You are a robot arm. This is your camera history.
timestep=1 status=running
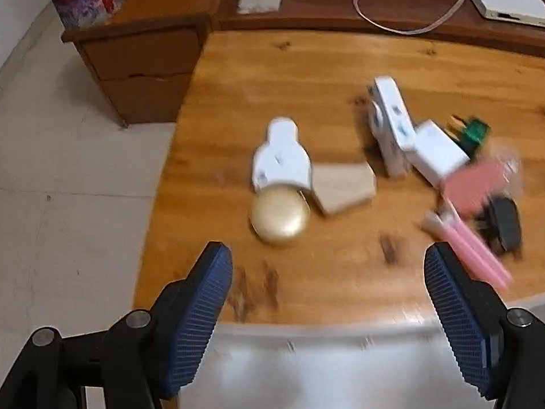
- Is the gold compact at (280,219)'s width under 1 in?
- no
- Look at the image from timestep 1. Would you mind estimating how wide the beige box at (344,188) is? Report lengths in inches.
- 2.3 in
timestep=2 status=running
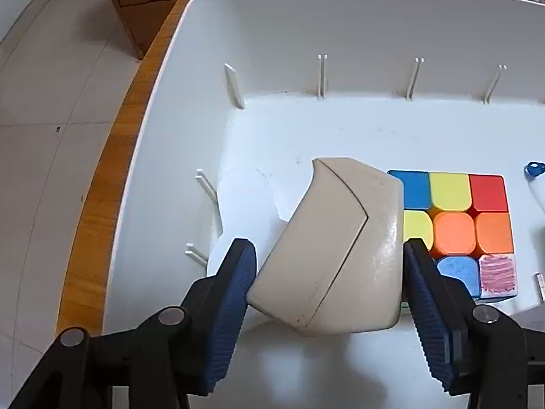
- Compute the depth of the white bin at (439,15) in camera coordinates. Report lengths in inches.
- 7.0 in
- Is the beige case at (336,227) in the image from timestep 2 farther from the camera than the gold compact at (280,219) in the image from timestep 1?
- no
